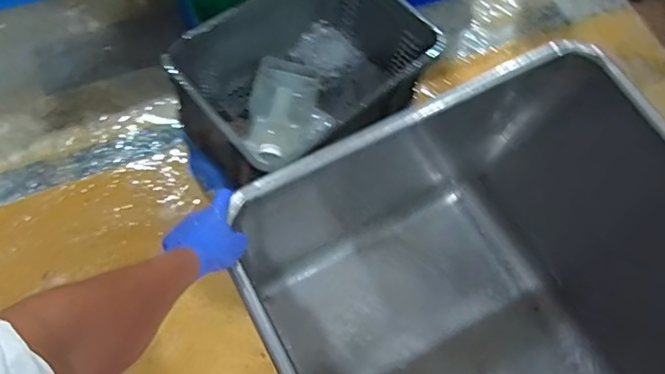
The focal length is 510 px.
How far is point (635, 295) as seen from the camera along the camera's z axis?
41.51 inches

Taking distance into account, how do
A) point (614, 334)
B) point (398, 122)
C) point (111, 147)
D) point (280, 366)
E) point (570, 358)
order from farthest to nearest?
point (111, 147), point (570, 358), point (614, 334), point (398, 122), point (280, 366)

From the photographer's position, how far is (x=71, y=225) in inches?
53.59

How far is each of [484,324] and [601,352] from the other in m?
0.228

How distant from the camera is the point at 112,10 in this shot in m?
1.764

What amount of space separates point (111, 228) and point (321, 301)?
644 mm

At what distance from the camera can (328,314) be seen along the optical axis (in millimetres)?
1148

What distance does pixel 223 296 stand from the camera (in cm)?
124.5

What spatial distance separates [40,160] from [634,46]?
1933 mm

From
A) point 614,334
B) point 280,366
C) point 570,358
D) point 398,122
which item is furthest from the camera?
point 570,358

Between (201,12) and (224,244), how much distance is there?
0.866 metres

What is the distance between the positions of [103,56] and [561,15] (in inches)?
61.41

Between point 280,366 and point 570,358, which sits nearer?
point 280,366

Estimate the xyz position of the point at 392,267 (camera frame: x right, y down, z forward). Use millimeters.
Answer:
(137, 188, 1197)

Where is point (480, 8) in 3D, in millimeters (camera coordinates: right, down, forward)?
(512, -622, 1811)

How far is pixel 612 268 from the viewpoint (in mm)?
1125

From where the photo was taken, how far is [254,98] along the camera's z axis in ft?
3.656

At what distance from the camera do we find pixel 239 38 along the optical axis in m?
1.149

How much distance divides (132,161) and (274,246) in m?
0.589

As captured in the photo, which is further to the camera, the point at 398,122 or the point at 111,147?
the point at 111,147

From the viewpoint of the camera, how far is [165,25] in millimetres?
1527

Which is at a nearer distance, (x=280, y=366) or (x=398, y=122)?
(x=280, y=366)

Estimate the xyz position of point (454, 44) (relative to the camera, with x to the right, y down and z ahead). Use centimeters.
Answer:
(39.8, -47.0, 170.8)
